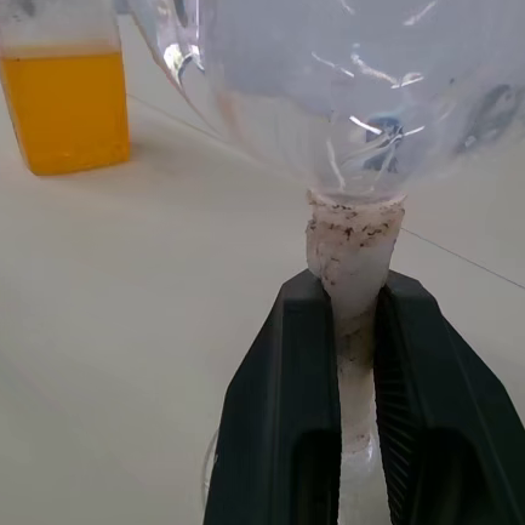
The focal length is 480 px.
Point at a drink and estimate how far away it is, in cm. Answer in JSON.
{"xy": [66, 98], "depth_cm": 23.9}
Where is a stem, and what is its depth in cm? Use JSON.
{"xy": [352, 238], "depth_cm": 7.4}
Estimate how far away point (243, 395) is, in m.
0.064
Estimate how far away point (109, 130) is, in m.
0.258
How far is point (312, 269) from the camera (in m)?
0.082
